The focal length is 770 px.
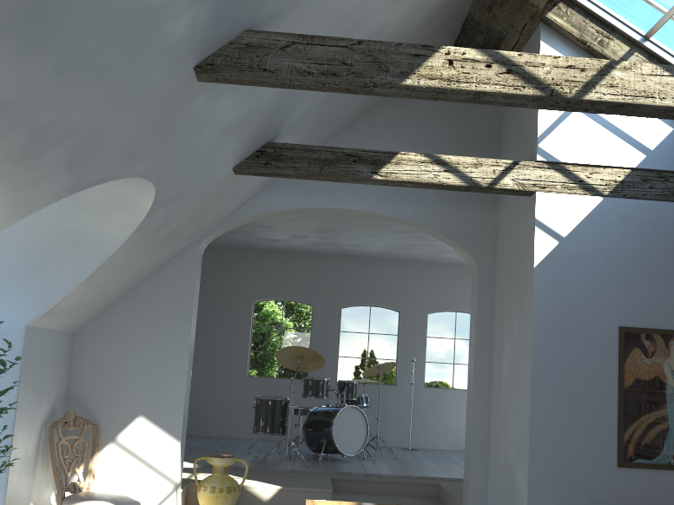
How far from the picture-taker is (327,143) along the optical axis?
7.26 meters

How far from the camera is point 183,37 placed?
362 cm

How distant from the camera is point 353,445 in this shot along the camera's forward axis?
381 inches

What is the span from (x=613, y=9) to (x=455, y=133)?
186 centimetres

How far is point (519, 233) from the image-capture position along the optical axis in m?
6.34

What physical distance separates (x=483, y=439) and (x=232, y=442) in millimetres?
5125

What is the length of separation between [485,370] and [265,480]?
8.44 feet

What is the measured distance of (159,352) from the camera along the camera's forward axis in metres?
6.92

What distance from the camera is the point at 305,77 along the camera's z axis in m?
3.97

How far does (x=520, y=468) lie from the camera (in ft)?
19.1

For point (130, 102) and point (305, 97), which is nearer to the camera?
point (130, 102)

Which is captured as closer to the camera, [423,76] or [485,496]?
[423,76]

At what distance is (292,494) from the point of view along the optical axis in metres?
7.46

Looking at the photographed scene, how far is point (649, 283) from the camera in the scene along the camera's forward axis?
5.86m

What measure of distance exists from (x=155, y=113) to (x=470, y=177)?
2.72 m

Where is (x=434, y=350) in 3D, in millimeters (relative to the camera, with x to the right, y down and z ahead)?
(1562, 1561, 12247)

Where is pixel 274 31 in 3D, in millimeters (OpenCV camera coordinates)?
(-340, -1216, 4262)

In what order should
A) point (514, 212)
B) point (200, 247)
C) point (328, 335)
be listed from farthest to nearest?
point (328, 335) > point (200, 247) > point (514, 212)

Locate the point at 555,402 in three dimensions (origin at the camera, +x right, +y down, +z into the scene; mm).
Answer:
(1634, 1120, 5701)

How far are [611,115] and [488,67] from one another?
2.47 meters

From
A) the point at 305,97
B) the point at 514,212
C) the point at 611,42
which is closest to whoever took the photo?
the point at 305,97

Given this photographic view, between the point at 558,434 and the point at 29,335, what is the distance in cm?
401

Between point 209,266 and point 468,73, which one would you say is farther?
point 209,266
